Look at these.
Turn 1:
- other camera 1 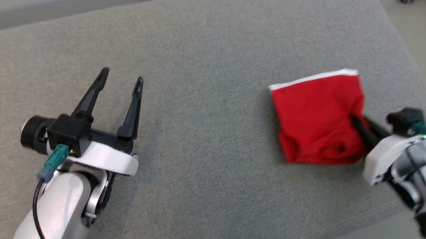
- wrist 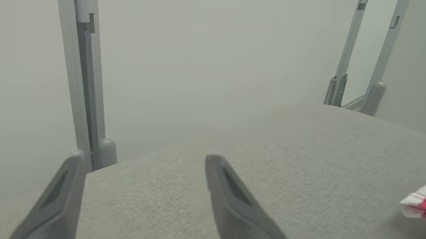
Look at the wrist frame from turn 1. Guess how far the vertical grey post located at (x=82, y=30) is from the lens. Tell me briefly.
About 21.0 inches.
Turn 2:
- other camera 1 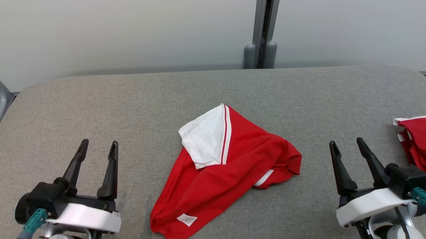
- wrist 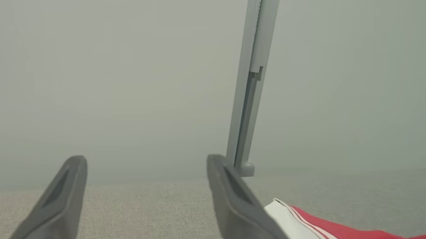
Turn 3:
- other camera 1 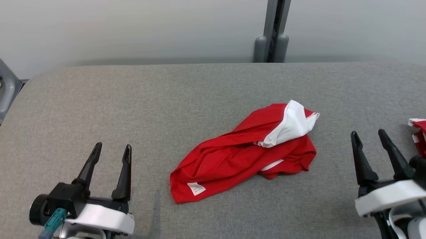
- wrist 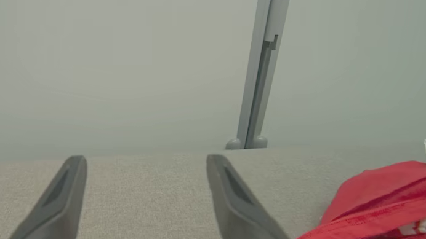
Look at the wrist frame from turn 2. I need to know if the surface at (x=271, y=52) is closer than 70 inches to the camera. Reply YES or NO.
YES
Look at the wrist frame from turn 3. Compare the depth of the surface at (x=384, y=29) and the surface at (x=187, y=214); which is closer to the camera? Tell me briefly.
Closer: the surface at (x=187, y=214)
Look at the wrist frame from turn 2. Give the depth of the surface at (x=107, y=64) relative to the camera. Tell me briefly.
Approximately 25.4 inches.
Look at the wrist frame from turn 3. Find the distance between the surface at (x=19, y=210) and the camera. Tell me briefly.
Around 12.1 inches.
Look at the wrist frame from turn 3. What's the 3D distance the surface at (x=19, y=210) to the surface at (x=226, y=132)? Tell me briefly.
approx 22.9 inches
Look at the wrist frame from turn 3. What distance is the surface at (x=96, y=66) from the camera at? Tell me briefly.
25.5 inches, roughly.
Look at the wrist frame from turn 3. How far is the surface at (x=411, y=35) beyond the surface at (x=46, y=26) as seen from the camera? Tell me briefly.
About 11.0 inches.
